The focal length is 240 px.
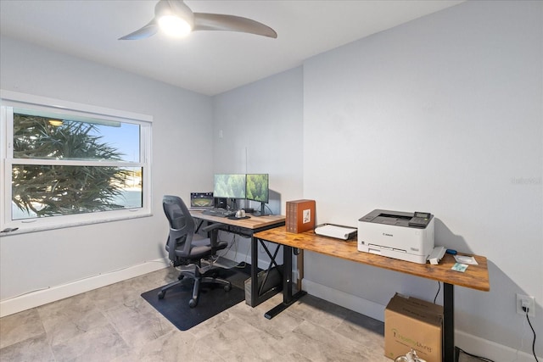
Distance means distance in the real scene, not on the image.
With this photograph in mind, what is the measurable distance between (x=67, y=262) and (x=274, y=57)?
9.81 ft

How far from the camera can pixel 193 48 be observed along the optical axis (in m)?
2.29

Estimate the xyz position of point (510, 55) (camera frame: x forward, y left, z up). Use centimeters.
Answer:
(154, -153, 81)

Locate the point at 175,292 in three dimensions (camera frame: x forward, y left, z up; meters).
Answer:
(2.51, 1.01, -1.17)

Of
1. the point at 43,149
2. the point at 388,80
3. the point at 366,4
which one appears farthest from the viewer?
the point at 43,149

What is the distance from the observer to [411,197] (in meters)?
1.92

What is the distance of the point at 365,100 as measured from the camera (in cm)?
213

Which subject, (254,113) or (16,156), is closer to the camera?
(16,156)

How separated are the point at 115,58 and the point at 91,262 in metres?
2.19

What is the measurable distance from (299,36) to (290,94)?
0.75 m

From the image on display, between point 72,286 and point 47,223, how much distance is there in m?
0.69

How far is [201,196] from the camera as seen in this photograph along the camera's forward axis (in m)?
3.42

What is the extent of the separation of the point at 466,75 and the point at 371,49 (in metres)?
0.75

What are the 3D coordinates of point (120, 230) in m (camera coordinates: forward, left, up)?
(2.83, 1.78, -0.58)

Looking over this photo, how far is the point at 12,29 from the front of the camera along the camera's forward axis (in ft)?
6.55

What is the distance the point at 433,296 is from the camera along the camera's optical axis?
1.83 m

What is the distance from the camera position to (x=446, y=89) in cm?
175

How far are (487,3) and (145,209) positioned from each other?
3.78 metres

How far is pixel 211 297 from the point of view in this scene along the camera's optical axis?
243 centimetres

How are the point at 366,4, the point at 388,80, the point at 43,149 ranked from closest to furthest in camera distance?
the point at 366,4 < the point at 388,80 < the point at 43,149

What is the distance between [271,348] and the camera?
174 cm

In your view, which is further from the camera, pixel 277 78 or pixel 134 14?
pixel 277 78
